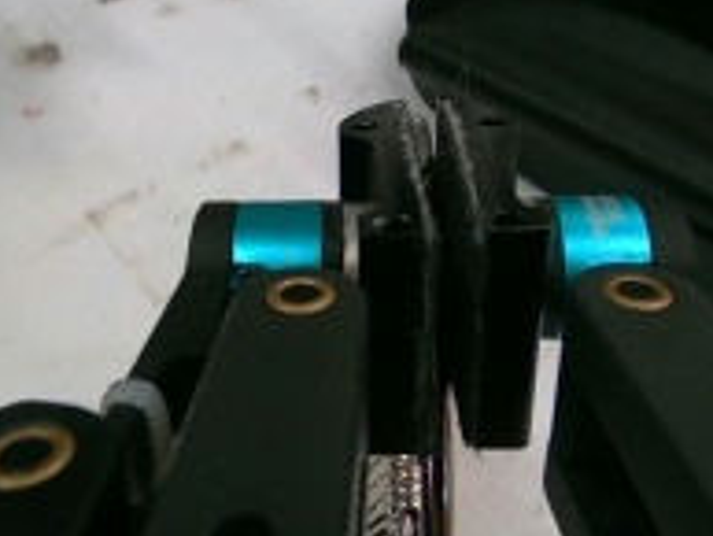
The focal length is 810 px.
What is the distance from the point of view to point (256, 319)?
0.073 metres

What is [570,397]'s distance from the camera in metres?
0.082

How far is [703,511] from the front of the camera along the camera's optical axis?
2.14 inches

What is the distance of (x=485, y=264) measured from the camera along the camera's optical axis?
8.6 centimetres

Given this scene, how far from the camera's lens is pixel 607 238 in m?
0.091

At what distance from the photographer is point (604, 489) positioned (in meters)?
0.078

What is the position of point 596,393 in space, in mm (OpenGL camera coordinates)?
(22, -11, -73)

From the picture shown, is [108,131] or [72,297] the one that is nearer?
[72,297]

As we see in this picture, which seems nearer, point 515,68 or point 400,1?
point 515,68

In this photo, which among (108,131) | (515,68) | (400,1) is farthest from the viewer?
(400,1)

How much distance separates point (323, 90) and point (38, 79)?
15.0 cm

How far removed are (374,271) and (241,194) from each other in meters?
0.253

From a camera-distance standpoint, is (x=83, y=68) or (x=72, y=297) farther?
(x=83, y=68)

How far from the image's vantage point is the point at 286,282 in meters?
0.078

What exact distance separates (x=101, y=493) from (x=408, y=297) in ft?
0.137

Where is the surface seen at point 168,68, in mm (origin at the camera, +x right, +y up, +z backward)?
(-96, 102, -406)

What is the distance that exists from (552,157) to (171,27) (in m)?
0.238

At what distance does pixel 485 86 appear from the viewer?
0.984ft

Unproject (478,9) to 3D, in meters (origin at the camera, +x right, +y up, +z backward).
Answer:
(0.065, 0.138, -0.420)

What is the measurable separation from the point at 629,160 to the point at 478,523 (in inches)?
5.04

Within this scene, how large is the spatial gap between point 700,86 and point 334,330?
343 millimetres

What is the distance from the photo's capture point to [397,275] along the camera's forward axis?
8.8cm

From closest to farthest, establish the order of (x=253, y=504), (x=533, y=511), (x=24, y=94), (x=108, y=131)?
1. (x=253, y=504)
2. (x=533, y=511)
3. (x=108, y=131)
4. (x=24, y=94)
